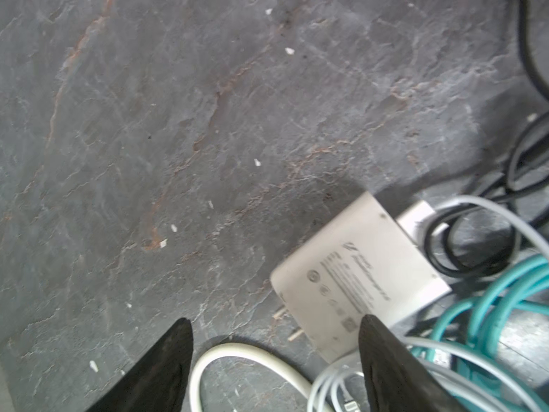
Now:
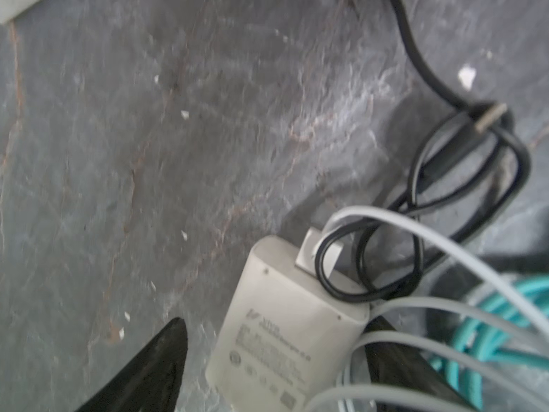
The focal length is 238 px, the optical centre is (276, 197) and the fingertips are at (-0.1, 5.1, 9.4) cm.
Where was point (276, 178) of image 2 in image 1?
[366, 128]
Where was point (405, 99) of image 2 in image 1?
[507, 84]
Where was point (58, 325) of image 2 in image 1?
[94, 225]
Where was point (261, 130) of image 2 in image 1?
[363, 82]
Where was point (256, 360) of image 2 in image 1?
[334, 284]
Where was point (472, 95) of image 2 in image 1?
out of view
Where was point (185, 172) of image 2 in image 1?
[275, 104]
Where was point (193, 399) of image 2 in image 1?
[223, 315]
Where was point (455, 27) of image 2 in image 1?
out of view
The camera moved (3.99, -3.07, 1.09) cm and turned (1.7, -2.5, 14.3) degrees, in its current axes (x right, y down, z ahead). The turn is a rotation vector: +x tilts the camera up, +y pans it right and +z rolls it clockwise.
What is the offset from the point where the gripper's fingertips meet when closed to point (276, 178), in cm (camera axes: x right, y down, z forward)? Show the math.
In image 1: (366, 128)
Lens distortion: small
With the camera's turn undone = (366, 128) rotated by (-1.7, 2.5, -14.3) degrees = (358, 113)
Shift in x = 358 - 276 = 82 px
Pixels from centre = 358 - 276 = 82 px
Depth = (focal length · move right - pixels from centre · move ahead) / shift = (238 · 3.99 - 82 · 1.09) / 82 = (949.62 - 89.38) / 82 = 860.24 / 82 = 10.5 cm
Right of the camera = (x - centre x) · depth / focal length = (276 - 276) · 10.5 / 238 = 0.0 cm
Down from the camera = (y - centre y) · depth / focal length = (178 - 197) · 10.5 / 238 = -0.8 cm
From the fingertips = (right, down, depth) - fingertips = (0.0, -0.8, 10.5) - (-0.1, 5.1, 9.4) = (0.1, -5.9, 1.1) cm
Between the fingers? no
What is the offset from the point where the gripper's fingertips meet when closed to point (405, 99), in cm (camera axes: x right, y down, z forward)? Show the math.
In image 1: (507, 84)
Lens distortion: small
With the camera's turn undone = (507, 84) rotated by (-1.7, 2.5, -14.3) degrees = (488, 32)
Shift in x = 488 - 405 = 83 px
Pixels from centre = 488 - 276 = 212 px
Depth = (focal length · move right - pixels from centre · move ahead) / shift = (238 · 3.99 - 212 · 1.09) / 83 = (949.62 - 231.08) / 83 = 718.54 / 83 = 8.7 cm
Right of the camera ≈ 4.7 cm
Down from the camera ≈ -3.3 cm
From the fingertips = (right, down, depth) - fingertips = (4.7, -3.3, 8.7) - (-0.1, 5.1, 9.4) = (4.8, -8.4, -0.7) cm
Between the fingers? no
